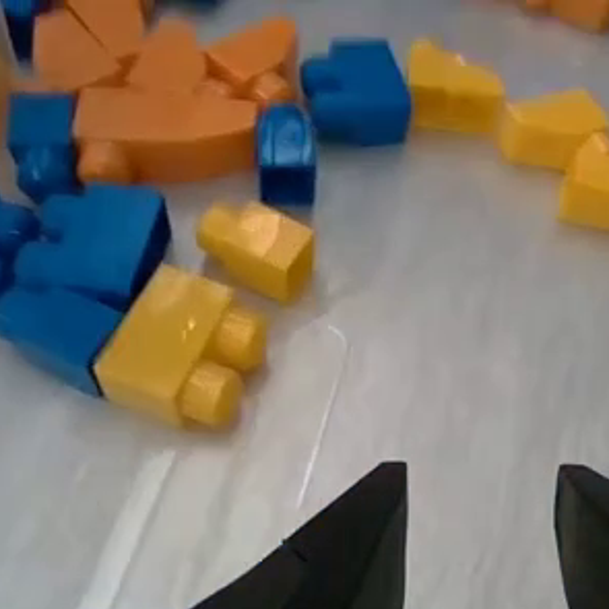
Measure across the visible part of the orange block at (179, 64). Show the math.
Physical size ≈ 4.1 cm
Endpoints: (142, 46), (203, 76)
Size in the image = √((203 - 142)² + (76 - 46)²) = 68 px
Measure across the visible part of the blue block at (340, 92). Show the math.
Physical size ≈ 6.3 cm
Endpoints: (304, 92), (407, 92)
Size in the image = 407 - 304 = 103 px
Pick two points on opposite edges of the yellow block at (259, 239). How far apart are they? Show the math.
Physical size ≈ 3.9 cm
Endpoints: (239, 280), (273, 211)
Size in the image = √((273 - 239)² + (280 - 211)²) = 77 px
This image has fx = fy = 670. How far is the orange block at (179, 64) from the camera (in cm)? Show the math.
Distance from the camera = focal length × physical size / size in the image = 670 × 4.1 / 68 = 40.4 cm
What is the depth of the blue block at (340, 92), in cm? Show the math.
Distance from the camera = focal length × physical size / size in the image = 670 × 6.3 / 103 = 41.0 cm
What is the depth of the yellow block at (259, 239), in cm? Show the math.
Distance from the camera = focal length × physical size / size in the image = 670 × 3.9 / 77 = 33.9 cm
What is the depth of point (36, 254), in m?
0.310
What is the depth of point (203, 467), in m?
0.305
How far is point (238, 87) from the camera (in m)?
0.392
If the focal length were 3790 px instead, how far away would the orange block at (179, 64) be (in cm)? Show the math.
Distance from the camera = focal length × physical size / size in the image = 3790 × 4.1 / 68 = 228.5 cm
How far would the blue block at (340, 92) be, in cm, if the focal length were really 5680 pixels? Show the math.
Distance from the camera = focal length × physical size / size in the image = 5680 × 6.3 / 103 = 347.4 cm
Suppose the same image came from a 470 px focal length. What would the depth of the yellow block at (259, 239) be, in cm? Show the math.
Distance from the camera = focal length × physical size / size in the image = 470 × 3.9 / 77 = 23.8 cm
